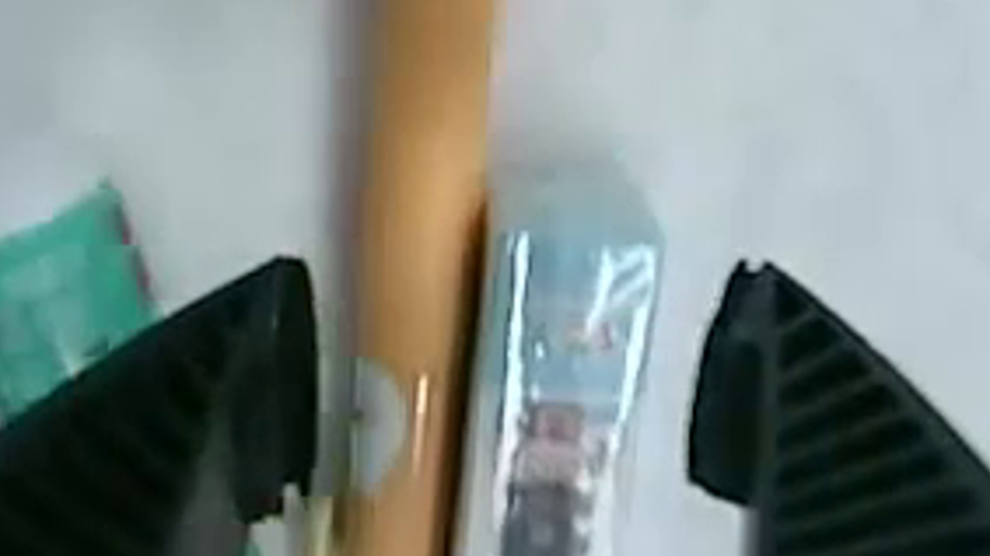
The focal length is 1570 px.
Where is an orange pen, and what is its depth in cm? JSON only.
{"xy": [421, 99], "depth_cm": 14.9}
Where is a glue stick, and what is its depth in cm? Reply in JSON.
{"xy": [22, 243], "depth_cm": 15.5}
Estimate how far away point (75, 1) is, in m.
0.153
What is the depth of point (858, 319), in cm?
16.5
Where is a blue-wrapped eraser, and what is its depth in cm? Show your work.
Pixel: (547, 466)
Opposite edges: (470, 449), (627, 467)
Apparent size = √((627 − 470)² + (467 − 449)²) = 158 px
Actual size ≈ 1.5 cm
Distance from the camera = focal length × actual size / apparent size = 1570 × 1.5 / 158 = 14.9 cm
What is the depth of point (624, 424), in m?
0.151
